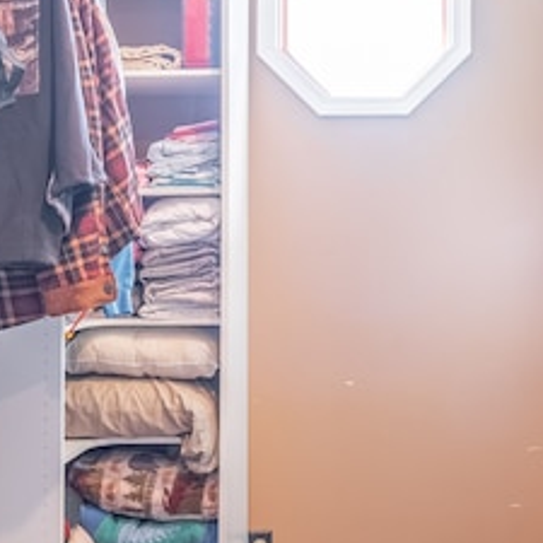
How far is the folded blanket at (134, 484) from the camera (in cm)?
250.3
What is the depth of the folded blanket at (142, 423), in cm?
251.4
